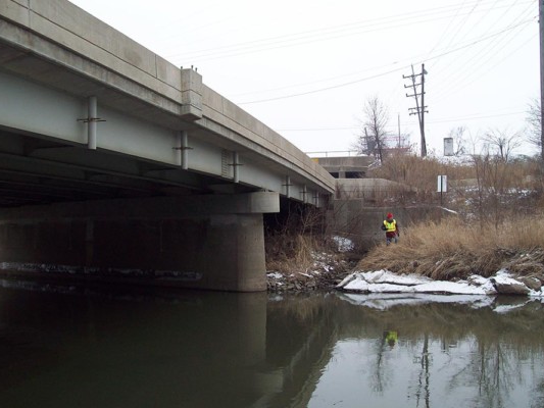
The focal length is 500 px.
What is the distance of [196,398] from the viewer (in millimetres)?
6943

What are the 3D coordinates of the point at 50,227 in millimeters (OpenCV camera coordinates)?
(-10529, 1140, 23422)

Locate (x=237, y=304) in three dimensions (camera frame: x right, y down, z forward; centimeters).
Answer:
(-106, 305, 1503)

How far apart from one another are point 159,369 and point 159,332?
3.30 m

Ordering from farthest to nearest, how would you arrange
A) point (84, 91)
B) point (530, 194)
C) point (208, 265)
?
1. point (530, 194)
2. point (208, 265)
3. point (84, 91)

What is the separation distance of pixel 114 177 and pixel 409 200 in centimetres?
1518

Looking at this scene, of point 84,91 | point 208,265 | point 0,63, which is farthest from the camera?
point 208,265

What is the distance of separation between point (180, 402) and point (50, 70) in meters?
4.93

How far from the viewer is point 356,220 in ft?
77.0

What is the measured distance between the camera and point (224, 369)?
27.6ft

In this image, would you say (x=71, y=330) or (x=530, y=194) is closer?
(x=71, y=330)

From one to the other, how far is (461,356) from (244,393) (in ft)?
13.7

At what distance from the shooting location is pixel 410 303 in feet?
48.8

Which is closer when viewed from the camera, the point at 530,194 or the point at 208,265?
the point at 208,265

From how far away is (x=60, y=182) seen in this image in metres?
15.0

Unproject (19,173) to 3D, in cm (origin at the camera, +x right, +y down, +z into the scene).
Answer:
(-656, -78, 1281)

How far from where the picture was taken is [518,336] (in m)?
10.4

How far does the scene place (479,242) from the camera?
17192 millimetres

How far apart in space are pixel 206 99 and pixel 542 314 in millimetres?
9796

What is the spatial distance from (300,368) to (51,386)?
13.1 ft

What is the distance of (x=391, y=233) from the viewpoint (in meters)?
20.0

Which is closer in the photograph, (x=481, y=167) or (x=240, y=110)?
(x=240, y=110)

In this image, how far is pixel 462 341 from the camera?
33.2 feet
